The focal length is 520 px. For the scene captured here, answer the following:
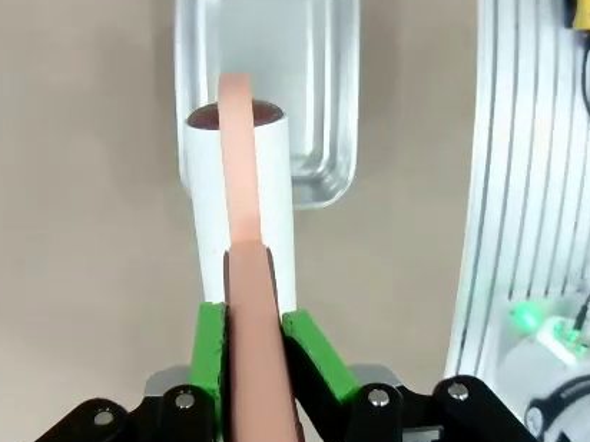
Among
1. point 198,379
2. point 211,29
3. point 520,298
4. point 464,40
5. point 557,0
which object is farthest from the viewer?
point 520,298

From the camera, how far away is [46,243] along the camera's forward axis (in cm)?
43.1

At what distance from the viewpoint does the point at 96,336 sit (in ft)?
1.522

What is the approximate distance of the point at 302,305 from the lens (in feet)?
1.551

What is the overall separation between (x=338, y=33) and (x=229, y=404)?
0.319 metres

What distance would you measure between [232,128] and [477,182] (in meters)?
0.498

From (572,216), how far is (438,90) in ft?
1.151

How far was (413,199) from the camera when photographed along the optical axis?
1.480 feet

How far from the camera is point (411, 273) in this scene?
1.554 ft

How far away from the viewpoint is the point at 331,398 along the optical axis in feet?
0.395

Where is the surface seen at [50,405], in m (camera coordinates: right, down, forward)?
(-0.254, 0.199, 0.485)

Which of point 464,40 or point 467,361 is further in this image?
point 467,361

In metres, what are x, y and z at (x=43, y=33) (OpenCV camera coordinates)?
(-0.207, -0.155, 0.376)

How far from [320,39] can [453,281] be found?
0.836 feet

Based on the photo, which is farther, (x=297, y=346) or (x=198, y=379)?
(x=297, y=346)

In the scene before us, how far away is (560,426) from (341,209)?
1.288ft

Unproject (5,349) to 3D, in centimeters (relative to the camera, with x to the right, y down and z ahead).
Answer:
(-29.1, 13.5, 46.1)

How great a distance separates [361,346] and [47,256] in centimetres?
30.7

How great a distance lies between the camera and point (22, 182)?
41.2cm

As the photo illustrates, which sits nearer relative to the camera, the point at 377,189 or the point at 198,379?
the point at 198,379

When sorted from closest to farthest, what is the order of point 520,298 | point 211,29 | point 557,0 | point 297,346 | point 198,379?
point 198,379, point 297,346, point 211,29, point 557,0, point 520,298

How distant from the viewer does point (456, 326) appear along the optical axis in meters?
0.669

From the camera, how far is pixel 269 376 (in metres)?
0.131
